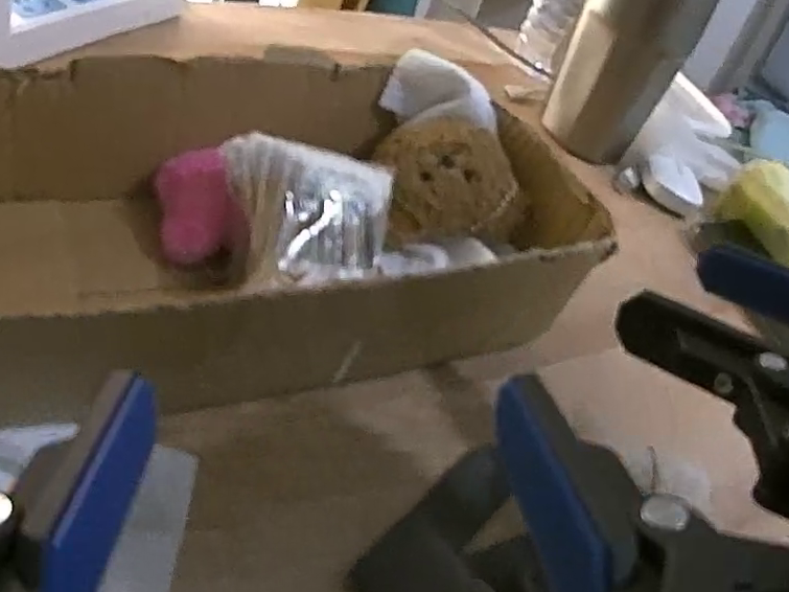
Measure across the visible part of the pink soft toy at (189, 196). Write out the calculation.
Physical span ≈ 4.6 cm
Endpoints: (175, 156), (211, 259)
Span in pixels = √((211 - 175)² + (259 - 156)²) = 109 px
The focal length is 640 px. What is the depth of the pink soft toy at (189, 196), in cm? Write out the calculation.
Distance = focal length · physical span / span in pixels = 640 · 4.6 / 109 = 27.0 cm
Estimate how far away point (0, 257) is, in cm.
22.9
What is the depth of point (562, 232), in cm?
26.6
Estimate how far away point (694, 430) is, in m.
0.265
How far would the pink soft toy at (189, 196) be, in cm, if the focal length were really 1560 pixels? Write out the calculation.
Distance = focal length · physical span / span in pixels = 1560 · 4.6 / 109 = 65.8 cm
